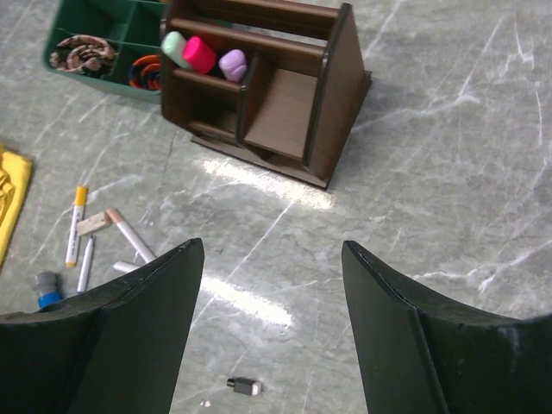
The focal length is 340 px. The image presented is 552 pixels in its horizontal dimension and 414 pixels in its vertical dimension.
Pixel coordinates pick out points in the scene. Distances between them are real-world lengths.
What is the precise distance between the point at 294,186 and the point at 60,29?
1.325 ft

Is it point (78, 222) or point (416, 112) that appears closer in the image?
point (416, 112)

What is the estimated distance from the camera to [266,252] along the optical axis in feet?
1.37

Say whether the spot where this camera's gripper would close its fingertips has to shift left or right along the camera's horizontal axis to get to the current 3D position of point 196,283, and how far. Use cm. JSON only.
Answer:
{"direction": "left", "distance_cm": 3.0}

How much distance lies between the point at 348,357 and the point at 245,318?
0.426 ft

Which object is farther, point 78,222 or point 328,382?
point 78,222

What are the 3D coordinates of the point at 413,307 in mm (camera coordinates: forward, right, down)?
(75, 29, 23)

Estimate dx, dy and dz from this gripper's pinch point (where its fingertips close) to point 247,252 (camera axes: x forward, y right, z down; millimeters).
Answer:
(276, -38, 40)

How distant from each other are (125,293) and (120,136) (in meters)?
0.49

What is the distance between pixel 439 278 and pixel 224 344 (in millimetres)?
264

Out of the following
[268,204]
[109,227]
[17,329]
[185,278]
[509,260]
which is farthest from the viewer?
[109,227]

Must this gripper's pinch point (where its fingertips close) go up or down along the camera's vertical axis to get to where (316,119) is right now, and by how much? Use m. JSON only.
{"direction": "up", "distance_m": 0.094}

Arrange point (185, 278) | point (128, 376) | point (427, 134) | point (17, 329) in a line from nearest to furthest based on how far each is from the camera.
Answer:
1. point (17, 329)
2. point (128, 376)
3. point (185, 278)
4. point (427, 134)

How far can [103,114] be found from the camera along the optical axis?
0.53m

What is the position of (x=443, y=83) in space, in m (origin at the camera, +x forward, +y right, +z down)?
(0.375, 0.180, -0.136)

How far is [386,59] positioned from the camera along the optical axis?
39.9 centimetres

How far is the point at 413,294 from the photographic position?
0.283ft

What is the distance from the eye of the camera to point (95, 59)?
0.44 meters

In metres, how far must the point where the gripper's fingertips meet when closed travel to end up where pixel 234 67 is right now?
0.22

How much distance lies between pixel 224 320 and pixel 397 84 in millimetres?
353

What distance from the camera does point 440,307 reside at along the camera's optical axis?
0.08 metres

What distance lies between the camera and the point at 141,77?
1.464ft

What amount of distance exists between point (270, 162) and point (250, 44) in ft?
0.46

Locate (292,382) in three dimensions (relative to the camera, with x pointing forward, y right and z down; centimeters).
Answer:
(38.8, 1.2, 20.4)

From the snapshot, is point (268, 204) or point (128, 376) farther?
point (268, 204)

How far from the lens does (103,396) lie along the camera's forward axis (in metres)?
0.07

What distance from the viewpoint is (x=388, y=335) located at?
0.272ft
